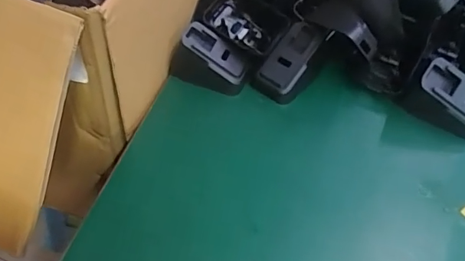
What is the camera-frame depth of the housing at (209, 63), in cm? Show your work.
Edges: (177, 45), (247, 77)
True span across the view ≈ 6.8 cm
Span in pixels = √((247 − 177)² + (77 − 45)²) = 77 px
Focal length ≈ 450 px
Distance from the camera = focal length × true span ÷ span in pixels = 450 × 6.8 ÷ 77 = 39.7 cm
